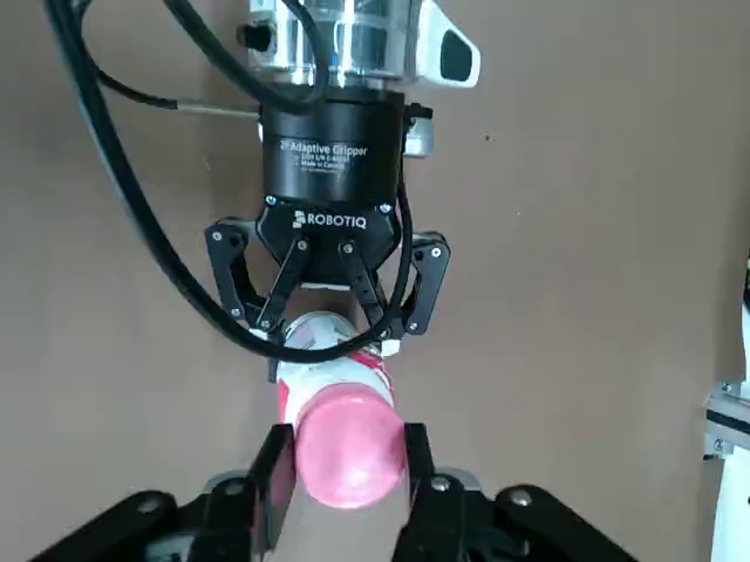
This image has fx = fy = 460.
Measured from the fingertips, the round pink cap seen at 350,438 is 4 millimeters away.
